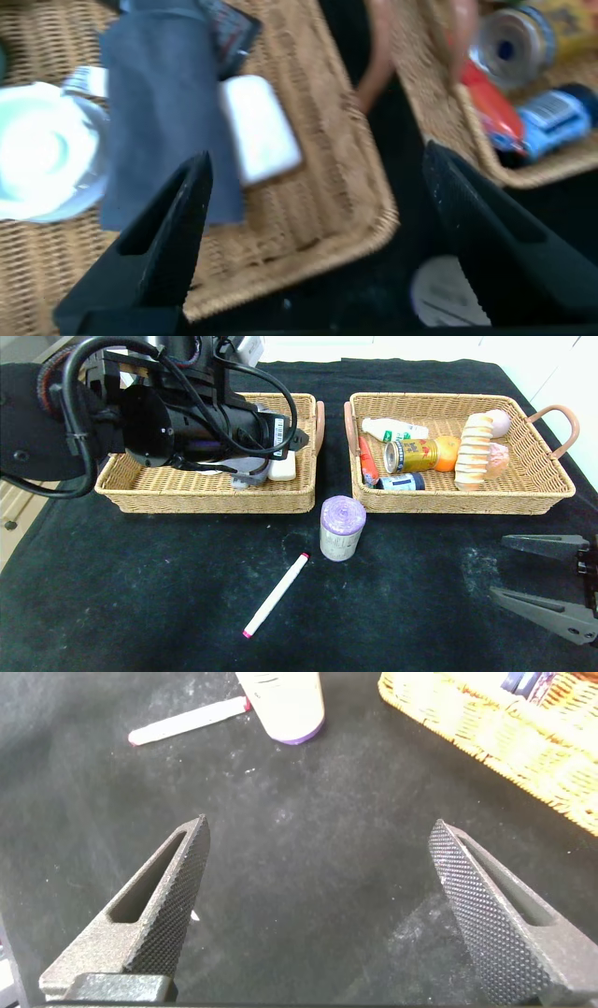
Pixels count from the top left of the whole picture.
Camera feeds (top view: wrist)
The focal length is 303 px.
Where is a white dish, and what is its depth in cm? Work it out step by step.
Location: (42, 150)
Edges: (54, 86), (54, 220)
Apparent size = 220 − 86 = 134 px
Physical size ≈ 9.8 cm
Depth = focal length × physical size / apparent size = 303 × 9.8 / 134 = 22.2 cm
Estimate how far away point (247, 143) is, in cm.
23.2
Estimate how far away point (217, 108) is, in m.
0.217
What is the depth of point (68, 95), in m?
0.213
